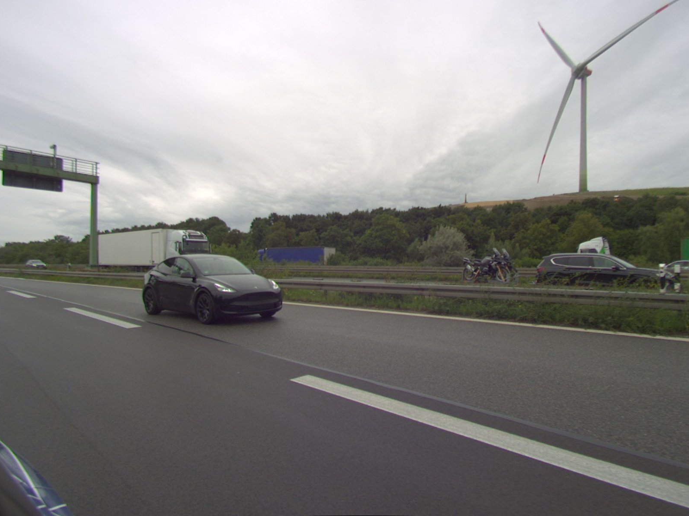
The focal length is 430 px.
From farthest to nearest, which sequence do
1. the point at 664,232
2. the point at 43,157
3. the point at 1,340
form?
1. the point at 664,232
2. the point at 43,157
3. the point at 1,340

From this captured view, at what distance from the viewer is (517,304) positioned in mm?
10187

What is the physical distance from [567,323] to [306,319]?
235 inches

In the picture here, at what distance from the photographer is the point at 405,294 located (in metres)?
12.3

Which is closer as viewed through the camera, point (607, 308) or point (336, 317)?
point (607, 308)

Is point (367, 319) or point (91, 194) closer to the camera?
point (367, 319)

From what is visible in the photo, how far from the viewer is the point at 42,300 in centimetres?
1686

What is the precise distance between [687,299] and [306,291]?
11.1m

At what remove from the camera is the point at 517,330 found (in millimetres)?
8707

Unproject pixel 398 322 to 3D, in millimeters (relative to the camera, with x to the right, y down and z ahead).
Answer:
(1264, 1455, 9969)

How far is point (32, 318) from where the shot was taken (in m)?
11.7

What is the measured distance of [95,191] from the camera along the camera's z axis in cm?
3156

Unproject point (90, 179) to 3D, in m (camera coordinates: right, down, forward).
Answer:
(-17.89, -5.41, 31.21)

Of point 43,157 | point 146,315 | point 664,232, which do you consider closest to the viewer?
point 146,315

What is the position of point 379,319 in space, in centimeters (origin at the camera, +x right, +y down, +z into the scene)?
(87, 146, 1044)

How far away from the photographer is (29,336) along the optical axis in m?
8.68

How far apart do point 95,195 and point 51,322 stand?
79.4 ft

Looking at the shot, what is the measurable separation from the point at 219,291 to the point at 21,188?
83.5ft

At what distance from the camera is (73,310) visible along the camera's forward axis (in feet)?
44.4

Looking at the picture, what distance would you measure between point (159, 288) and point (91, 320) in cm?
172

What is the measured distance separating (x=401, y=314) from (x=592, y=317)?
14.8ft

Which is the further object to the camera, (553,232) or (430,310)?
(553,232)

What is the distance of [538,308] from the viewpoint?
967 centimetres
